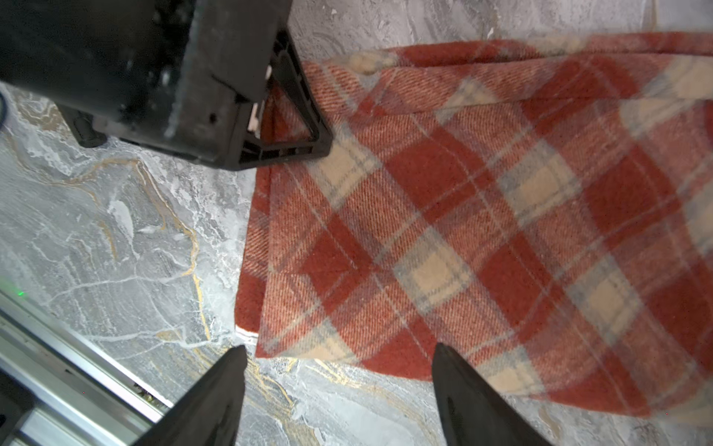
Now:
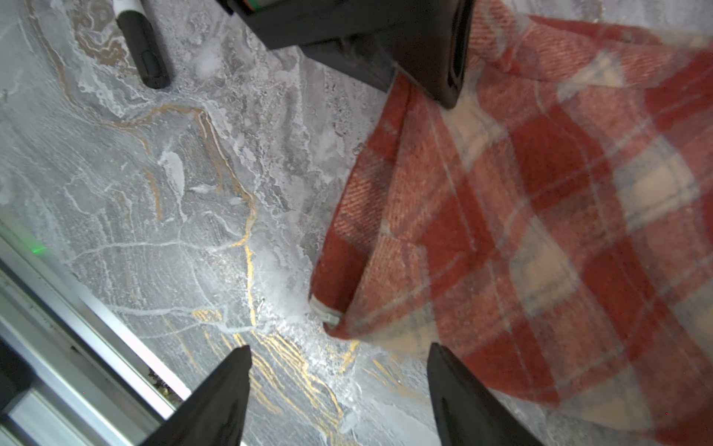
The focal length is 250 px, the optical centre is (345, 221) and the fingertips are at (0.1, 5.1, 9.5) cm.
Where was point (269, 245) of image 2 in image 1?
[213, 272]
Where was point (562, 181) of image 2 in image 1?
[449, 193]
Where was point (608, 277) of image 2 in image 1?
[506, 270]
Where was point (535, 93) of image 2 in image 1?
[415, 122]
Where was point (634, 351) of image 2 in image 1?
[527, 334]
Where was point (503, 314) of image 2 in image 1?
[398, 314]
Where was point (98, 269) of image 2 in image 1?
[72, 307]
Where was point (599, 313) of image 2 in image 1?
[490, 305]
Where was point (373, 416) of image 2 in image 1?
[319, 404]
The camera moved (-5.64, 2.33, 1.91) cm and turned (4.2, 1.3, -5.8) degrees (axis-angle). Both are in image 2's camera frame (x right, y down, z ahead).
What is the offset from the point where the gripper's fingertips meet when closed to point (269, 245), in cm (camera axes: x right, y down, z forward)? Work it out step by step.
In image 1: (213, 272)
Lens distortion: small
With the camera's turn undone = (213, 272) rotated by (-4.2, -1.3, 5.8) degrees = (198, 278)
Disparity in x = 198 - 269 = -71 px
Pixels from centre = 198 - 345 = -147 px
Depth = (focal length × move right - pixels from centre × move ahead) / disparity = (250 × (-5.64) - (-147) × 1.91) / (-71) = (-1410 - (-280.77)) / (-71) = -1129.23 / (-71) = 15.9 cm
Right of the camera = (x - centre x) × depth / focal length = (269 - 345) × 15.9 / 250 = -4.8 cm
Down from the camera = (y - centre y) × depth / focal length = (245 - 221) × 15.9 / 250 = 1.5 cm
Offset = (right, down, depth) - fingertips = (-4.8, 1.5, 15.9) - (0.1, 5.1, 9.5) = (-4.9, -3.6, 6.4) cm
Is that point where the fingertips would close? no
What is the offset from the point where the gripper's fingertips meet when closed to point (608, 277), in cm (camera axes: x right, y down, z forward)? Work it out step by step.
In image 1: (506, 270)
Lens distortion: small
With the camera's turn undone = (506, 270) rotated by (-4.2, -1.3, 5.8) degrees = (494, 304)
Disparity in x = 494 - 608 = -114 px
Pixels from centre = 494 - 345 = 149 px
Depth = (focal length × move right - pixels from centre × move ahead) / disparity = (250 × (-5.64) - 149 × 1.91) / (-114) = (-1410 - 284.59) / (-114) = -1694.59 / (-114) = 14.9 cm
Right of the camera ≈ 15.7 cm
Down from the camera ≈ 3.1 cm
Offset = (right, down, depth) - fingertips = (15.7, 3.1, 14.9) - (0.1, 5.1, 9.5) = (15.6, -2.0, 5.4) cm
Is that point where the fingertips would close? no
